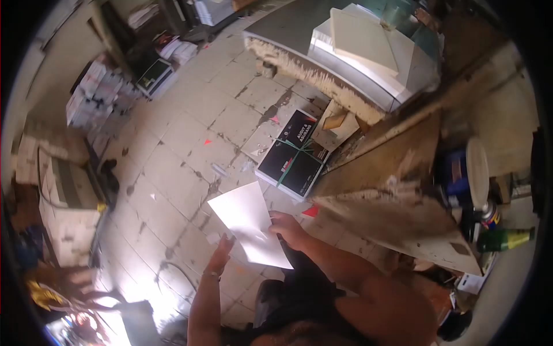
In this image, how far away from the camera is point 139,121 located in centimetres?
107.4

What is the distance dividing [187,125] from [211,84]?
0.357 m

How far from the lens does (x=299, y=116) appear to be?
1.018m

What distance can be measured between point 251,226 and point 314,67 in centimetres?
47.0

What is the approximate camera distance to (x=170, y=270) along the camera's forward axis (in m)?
0.962

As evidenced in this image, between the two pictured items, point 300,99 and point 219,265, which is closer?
point 219,265

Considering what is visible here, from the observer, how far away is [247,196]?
19.78 inches

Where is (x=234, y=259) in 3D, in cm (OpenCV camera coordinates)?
(-22.3, 52.1, 97.9)

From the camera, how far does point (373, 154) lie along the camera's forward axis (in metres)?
0.447

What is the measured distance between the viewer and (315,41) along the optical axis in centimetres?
33.9

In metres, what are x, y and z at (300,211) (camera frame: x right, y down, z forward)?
(0.176, 0.236, 1.071)

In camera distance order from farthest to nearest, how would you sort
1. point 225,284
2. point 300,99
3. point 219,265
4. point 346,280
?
point 300,99 → point 225,284 → point 219,265 → point 346,280

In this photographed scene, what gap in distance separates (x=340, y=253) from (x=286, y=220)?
18.0cm

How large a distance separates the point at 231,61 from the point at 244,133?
62.7cm

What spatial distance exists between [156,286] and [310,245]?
4.086 ft

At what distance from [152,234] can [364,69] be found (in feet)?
4.657

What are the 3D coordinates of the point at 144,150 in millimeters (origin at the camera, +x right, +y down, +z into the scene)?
(-959, -170, 1084)

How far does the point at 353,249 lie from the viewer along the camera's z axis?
3.300 ft

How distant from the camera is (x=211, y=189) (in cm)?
109.0

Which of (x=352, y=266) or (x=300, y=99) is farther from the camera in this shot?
(x=300, y=99)

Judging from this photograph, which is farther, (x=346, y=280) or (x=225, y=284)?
(x=225, y=284)

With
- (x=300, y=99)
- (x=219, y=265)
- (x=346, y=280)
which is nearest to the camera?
(x=346, y=280)

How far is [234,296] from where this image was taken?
0.921 meters
